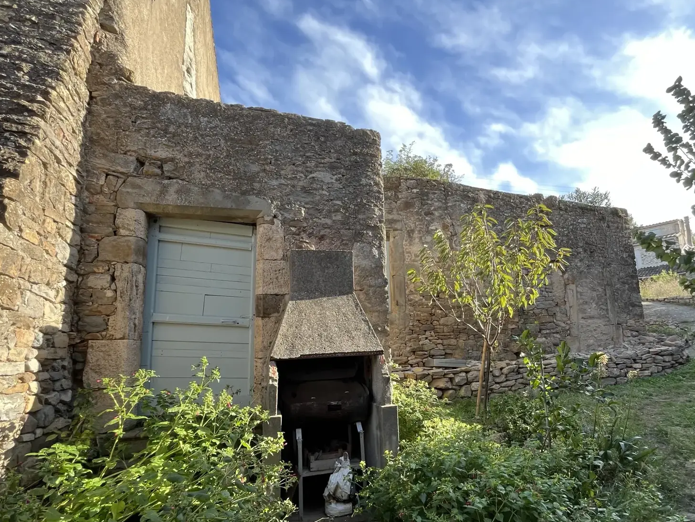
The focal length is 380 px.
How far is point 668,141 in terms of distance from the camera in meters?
2.77

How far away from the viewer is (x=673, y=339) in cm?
942

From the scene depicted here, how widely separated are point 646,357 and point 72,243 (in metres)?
10.4

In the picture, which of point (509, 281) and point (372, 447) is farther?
point (509, 281)

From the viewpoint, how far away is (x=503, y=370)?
671 cm

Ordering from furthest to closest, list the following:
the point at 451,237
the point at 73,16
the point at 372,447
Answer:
the point at 451,237, the point at 73,16, the point at 372,447

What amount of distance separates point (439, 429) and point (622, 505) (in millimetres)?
1649

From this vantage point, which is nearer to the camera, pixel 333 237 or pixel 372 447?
pixel 372 447

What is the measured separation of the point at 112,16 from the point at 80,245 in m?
2.29

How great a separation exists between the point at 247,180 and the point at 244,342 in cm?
167

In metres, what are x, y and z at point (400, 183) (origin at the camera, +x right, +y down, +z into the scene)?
(1.22, -1.66, 8.56)

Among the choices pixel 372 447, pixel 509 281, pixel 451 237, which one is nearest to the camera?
pixel 372 447

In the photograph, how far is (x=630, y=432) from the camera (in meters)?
4.00

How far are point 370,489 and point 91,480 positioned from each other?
1.75 meters

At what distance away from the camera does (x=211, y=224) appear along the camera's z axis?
13.7 ft

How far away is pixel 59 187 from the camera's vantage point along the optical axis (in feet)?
11.3

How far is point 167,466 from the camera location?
2.32 metres

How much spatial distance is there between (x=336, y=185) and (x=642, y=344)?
388 inches

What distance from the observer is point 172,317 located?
12.7 ft

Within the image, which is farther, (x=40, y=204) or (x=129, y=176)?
(x=129, y=176)

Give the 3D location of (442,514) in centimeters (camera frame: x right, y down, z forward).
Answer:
(58, 154, 215)

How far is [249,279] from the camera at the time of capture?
4.12 m

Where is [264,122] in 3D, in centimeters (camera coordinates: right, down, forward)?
(-87, -148, 444)
